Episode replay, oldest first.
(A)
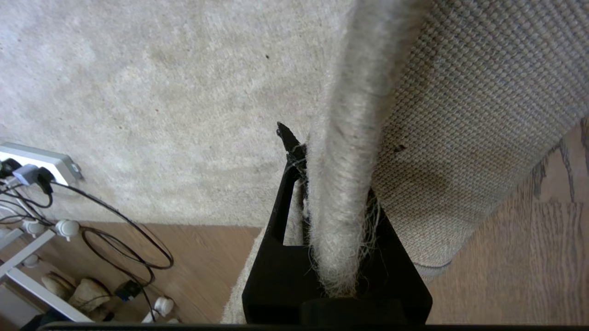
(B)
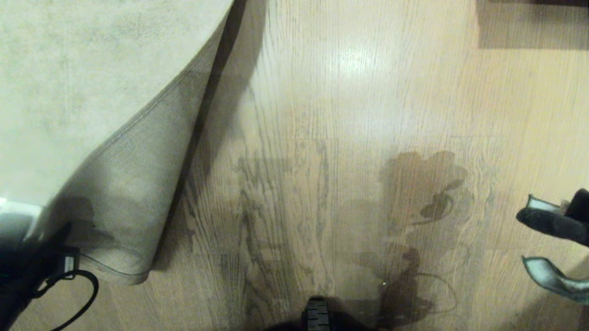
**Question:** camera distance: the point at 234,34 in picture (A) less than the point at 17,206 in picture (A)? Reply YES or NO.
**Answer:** YES

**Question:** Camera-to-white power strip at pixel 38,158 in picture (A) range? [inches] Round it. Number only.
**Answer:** 21

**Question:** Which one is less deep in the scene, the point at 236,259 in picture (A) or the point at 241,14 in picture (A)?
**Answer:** point at 241,14 in picture (A)

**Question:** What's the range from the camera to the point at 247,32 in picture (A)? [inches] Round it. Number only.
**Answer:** 11

